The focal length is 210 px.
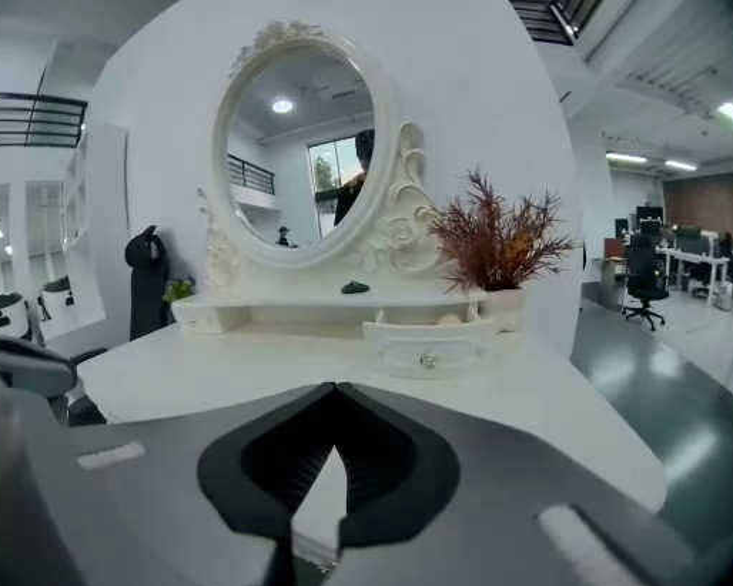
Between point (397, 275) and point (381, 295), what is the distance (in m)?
0.103

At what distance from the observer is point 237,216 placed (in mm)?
514

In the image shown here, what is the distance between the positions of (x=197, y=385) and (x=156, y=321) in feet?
1.952

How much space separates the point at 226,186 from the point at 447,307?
2.117 ft

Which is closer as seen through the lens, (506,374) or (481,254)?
(506,374)

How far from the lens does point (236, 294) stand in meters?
0.498

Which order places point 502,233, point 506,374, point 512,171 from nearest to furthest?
point 506,374 < point 502,233 < point 512,171

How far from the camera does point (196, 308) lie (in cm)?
45.3

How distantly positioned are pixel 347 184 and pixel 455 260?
0.958 ft

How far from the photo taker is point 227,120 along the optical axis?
0.443 meters

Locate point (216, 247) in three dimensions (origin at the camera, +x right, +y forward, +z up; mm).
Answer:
(-433, 526, 129)

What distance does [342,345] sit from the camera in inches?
15.76

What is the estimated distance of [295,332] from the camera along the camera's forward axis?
1.549ft

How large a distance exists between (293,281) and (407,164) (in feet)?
1.228

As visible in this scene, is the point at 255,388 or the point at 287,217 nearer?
the point at 255,388

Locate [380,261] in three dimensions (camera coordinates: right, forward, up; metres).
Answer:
(0.030, 0.465, 0.068)

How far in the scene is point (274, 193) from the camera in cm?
49.8

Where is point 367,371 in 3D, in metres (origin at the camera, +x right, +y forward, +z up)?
(0.002, 0.317, -0.118)

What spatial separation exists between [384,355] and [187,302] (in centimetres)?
52.8

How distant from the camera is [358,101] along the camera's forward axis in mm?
397

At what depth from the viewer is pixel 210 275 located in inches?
21.52

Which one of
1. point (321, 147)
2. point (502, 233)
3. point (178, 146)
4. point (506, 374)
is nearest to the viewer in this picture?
point (506, 374)

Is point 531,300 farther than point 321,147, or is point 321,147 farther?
point 321,147
